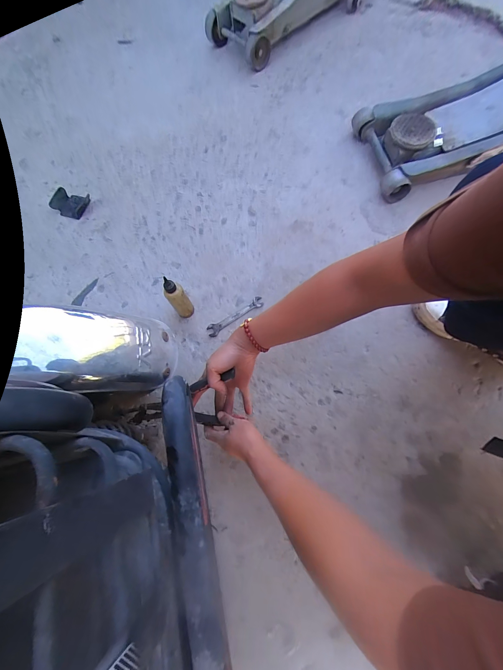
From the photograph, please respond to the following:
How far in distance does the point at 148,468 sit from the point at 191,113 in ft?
3.184

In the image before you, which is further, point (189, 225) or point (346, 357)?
point (189, 225)

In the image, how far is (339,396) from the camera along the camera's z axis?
585 millimetres

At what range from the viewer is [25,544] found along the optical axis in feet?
0.398

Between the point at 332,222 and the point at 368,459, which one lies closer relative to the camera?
the point at 368,459

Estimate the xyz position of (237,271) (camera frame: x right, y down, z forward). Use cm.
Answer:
(-3.3, -15.4, 67.4)

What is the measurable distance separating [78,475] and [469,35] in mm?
1354

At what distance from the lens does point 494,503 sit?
50.8cm

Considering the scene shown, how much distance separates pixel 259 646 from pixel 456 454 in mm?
489

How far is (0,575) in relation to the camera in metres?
0.109

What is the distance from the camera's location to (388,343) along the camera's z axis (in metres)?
0.607

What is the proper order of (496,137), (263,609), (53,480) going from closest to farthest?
(53,480) → (263,609) → (496,137)

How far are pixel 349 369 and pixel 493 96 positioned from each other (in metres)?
0.711

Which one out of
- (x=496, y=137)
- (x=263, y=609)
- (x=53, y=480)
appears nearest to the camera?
(x=53, y=480)

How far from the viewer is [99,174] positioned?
0.775 metres

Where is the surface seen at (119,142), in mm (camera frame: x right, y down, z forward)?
(-382, -558, 808)

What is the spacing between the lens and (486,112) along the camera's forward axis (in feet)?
2.116

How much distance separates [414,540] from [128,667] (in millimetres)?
527

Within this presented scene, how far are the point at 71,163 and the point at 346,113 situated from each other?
0.795 m

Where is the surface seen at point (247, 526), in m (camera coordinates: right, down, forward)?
(-0.008, 0.362, 0.529)

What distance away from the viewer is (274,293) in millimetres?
645

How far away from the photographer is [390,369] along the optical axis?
23.25 inches
